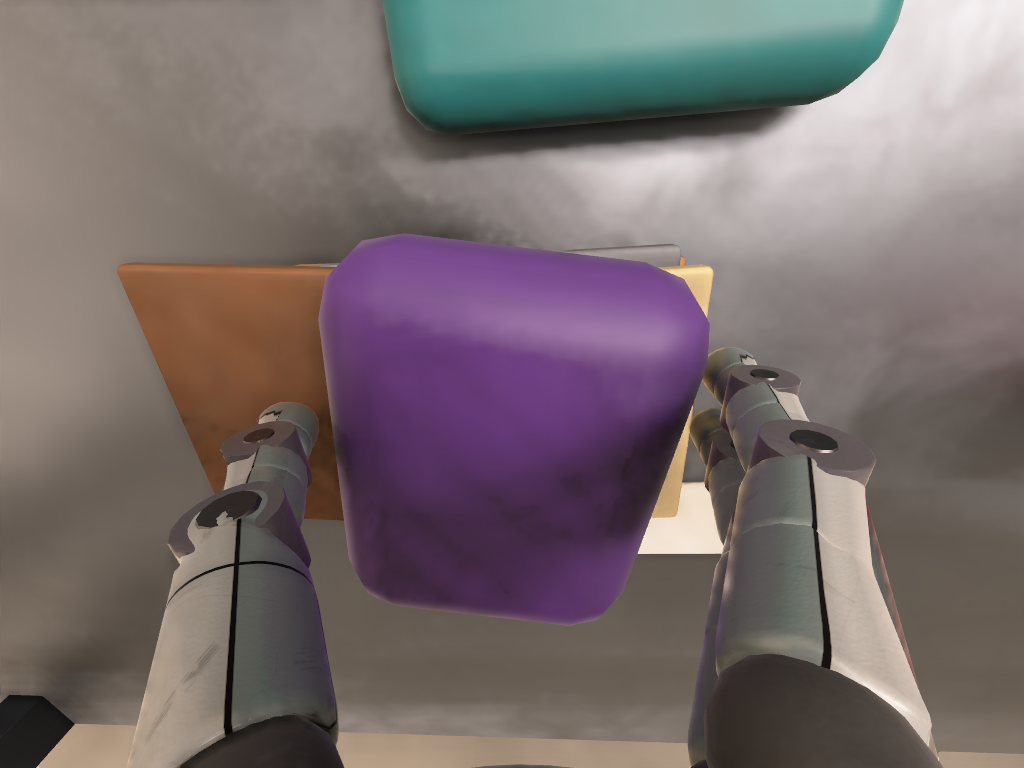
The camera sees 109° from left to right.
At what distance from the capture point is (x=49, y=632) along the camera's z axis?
0.325m

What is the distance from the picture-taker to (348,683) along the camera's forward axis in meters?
0.338

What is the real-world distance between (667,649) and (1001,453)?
24.5 cm

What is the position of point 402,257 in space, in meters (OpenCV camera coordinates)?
(-0.029, -0.033, 0.095)

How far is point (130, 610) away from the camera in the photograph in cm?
30.4

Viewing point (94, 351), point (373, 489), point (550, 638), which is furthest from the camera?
point (550, 638)

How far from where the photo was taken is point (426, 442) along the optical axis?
0.349ft

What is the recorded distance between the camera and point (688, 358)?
0.096 m

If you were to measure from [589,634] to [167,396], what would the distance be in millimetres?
334

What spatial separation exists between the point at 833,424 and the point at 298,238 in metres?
0.291

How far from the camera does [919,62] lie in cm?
13.2

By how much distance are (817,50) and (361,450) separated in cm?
18.1

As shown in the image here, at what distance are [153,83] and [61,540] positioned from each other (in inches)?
12.95

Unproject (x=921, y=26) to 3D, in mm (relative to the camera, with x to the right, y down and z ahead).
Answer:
(145, -126, 128)

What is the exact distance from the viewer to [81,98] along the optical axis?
150mm

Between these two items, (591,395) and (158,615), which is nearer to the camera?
(591,395)

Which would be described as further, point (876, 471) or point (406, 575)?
point (876, 471)

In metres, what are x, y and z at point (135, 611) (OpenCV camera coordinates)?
(-0.316, 0.191, 0.305)

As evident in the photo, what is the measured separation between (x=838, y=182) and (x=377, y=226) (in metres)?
0.197

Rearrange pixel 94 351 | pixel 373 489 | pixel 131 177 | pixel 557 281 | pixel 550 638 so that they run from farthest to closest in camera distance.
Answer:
pixel 550 638, pixel 94 351, pixel 131 177, pixel 373 489, pixel 557 281

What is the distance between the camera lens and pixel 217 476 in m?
0.182

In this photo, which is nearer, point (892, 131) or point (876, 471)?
point (892, 131)

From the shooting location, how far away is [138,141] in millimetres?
155
